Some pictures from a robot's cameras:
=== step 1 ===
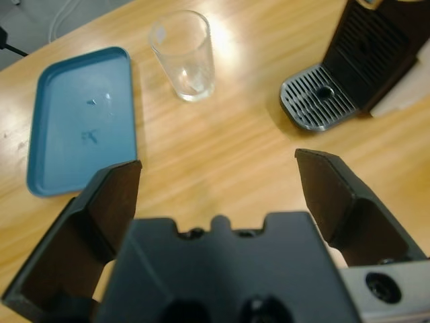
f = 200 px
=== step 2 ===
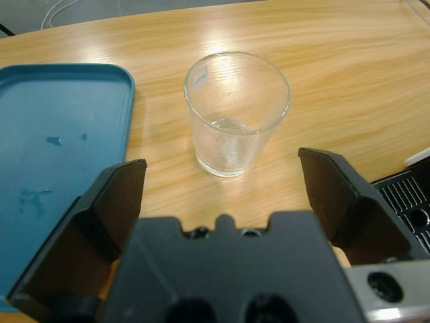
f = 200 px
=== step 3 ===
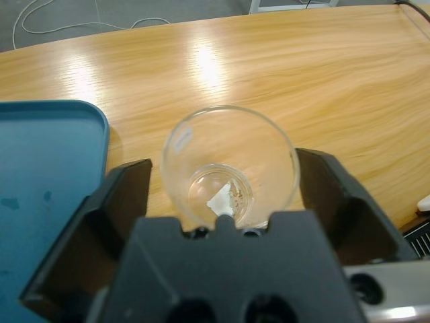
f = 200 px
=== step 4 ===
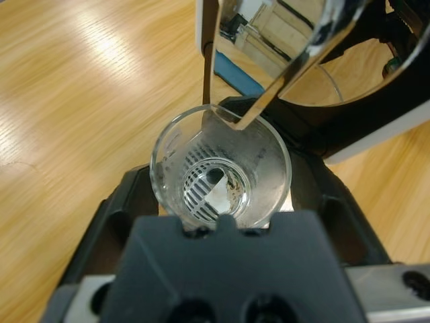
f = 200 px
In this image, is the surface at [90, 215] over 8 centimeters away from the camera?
yes

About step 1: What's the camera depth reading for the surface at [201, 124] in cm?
29.0 centimeters

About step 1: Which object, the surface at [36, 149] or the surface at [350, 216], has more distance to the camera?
the surface at [36, 149]

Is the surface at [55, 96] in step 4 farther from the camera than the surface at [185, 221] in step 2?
yes

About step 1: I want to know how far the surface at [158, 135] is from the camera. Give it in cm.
29.3 centimeters

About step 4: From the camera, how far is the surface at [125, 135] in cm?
21.1 centimeters

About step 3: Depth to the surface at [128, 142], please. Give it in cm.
18.9 centimeters

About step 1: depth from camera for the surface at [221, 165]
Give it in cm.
26.9 centimeters

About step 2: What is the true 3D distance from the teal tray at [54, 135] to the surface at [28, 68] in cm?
9.6 centimeters

